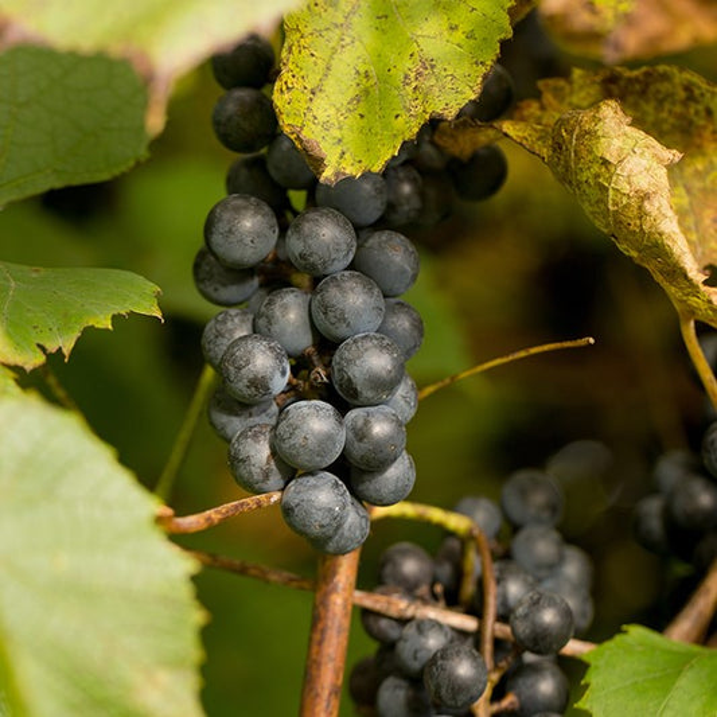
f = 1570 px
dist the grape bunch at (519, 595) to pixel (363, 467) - 0.072 m.
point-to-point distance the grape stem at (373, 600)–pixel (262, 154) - 0.106 m.
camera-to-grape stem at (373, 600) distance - 0.365 m.
